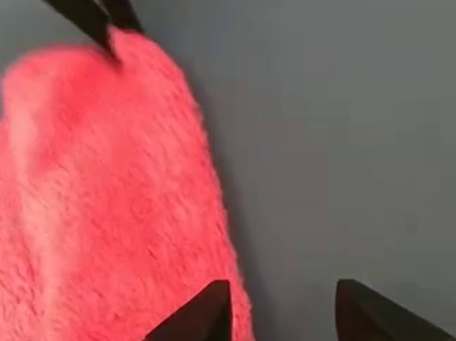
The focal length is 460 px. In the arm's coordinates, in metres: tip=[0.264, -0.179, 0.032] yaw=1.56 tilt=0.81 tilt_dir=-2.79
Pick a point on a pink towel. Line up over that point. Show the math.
Pink towel: pixel (19, 255)
Going straight down, the gripper lands at: (312, 327)
Offset right in the image: about -0.099 m
Offset up in the image: about 0.028 m
Image right, in the arm's axes = (cos(yaw), sin(yaw)) = (cos(1.56), sin(1.56)) = (0.011, 1.000)
Image up, in the arm's axes = (-sin(yaw), cos(yaw)) = (-1.000, 0.011)
Move = offset right * image right + offset up * image up = -0.099 * (0.011, 1.000) + 0.028 * (-1.000, 0.011) = (-0.029, -0.099) m
New position = tip + move = (0.264, -0.179) + (-0.029, -0.099) = (0.235, -0.278) m
Length of the move = sqrt((-0.029)^2 + (-0.099)^2) = 0.103 m
Lined up before moving (within 0.02 m)? 0.103 >= 0.02, so no
